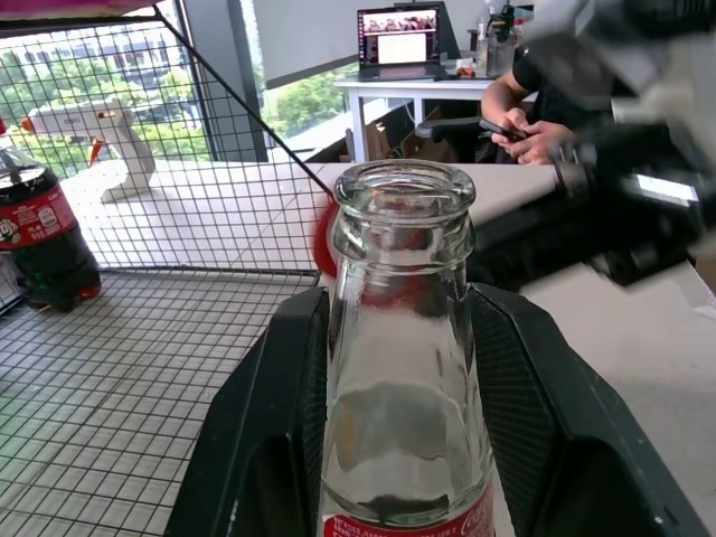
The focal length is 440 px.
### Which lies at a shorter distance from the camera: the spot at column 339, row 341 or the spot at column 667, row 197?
spot at column 339, row 341

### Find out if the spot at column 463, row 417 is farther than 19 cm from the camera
no

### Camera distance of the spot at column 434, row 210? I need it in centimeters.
8.4

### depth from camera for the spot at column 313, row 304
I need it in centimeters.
9.7

